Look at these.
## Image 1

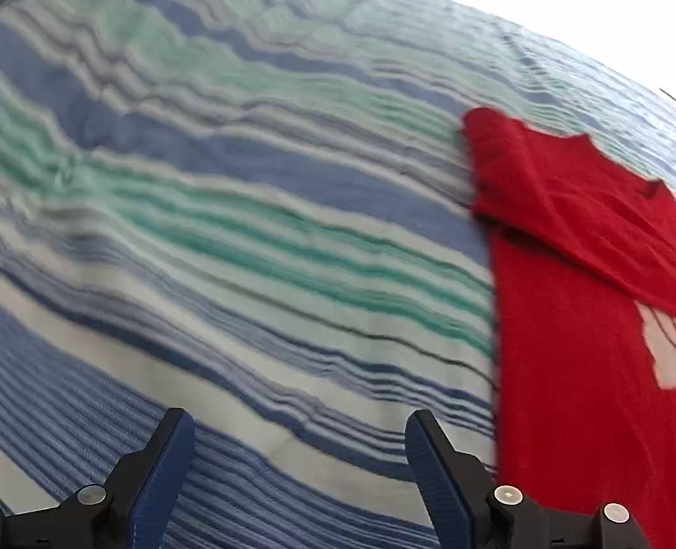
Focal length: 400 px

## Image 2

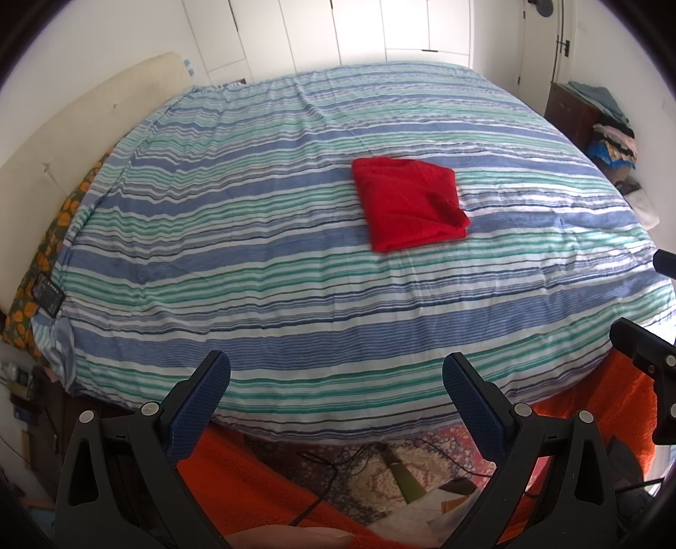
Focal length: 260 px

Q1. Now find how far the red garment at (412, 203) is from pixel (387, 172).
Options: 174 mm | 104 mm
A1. 104 mm

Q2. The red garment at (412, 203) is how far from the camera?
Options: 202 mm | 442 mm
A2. 442 mm

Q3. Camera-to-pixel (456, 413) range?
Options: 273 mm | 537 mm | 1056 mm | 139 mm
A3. 273 mm

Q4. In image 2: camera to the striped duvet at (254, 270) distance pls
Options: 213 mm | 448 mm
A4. 448 mm

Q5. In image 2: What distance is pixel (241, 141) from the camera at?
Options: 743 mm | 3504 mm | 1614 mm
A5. 743 mm

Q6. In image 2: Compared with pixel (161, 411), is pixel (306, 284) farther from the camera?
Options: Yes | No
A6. Yes

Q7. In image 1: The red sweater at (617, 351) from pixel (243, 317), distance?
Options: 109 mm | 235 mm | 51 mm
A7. 235 mm

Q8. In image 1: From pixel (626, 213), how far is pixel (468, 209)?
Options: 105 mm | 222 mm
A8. 222 mm

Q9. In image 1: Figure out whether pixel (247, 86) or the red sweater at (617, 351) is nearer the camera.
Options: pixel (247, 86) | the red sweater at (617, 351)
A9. the red sweater at (617, 351)

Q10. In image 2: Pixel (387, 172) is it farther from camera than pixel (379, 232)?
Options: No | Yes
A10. Yes

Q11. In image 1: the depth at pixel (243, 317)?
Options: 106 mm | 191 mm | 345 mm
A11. 191 mm

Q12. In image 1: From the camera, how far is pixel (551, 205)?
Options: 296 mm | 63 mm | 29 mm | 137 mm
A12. 296 mm

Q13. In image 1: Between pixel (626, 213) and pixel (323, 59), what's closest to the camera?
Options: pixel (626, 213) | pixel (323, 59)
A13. pixel (626, 213)

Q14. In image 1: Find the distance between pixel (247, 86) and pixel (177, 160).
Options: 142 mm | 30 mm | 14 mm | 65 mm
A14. 142 mm

